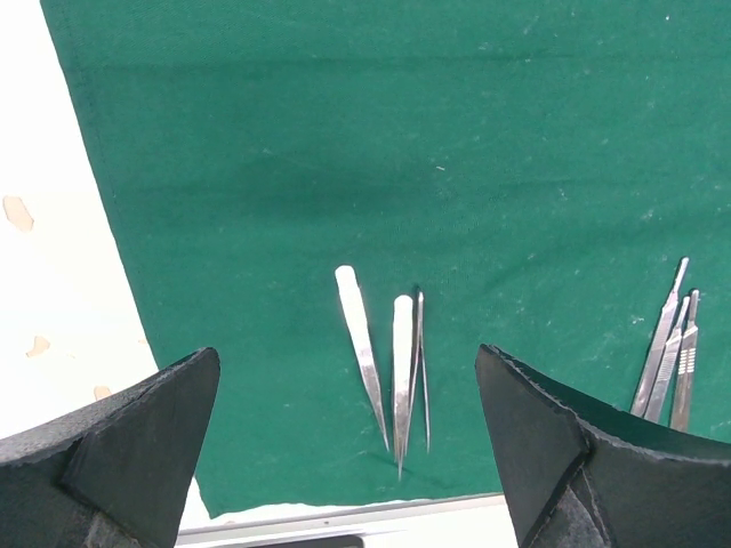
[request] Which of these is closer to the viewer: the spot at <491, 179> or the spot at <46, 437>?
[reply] The spot at <46, 437> is nearer the lens.
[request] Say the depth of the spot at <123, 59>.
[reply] Close to 18.5 cm.
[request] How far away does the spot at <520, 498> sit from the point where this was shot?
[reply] Depth: 10.8 cm.
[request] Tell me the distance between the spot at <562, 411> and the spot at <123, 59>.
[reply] Straight line: 20.9 cm.
